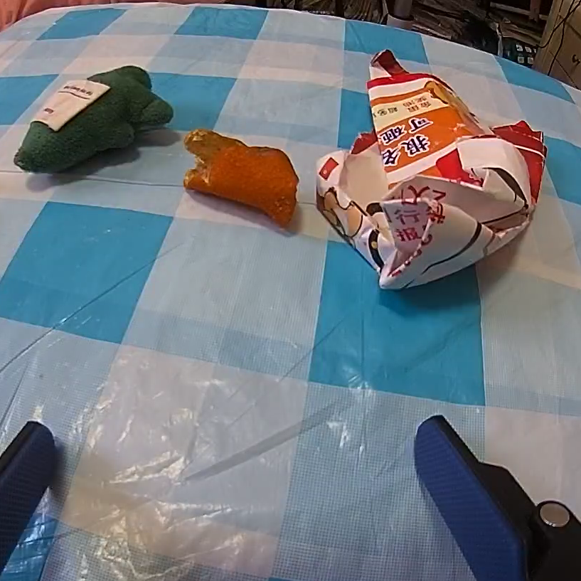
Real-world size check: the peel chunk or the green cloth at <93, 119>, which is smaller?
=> The peel chunk
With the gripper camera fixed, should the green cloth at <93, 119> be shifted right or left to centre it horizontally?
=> Right
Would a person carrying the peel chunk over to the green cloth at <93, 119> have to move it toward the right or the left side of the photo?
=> Left
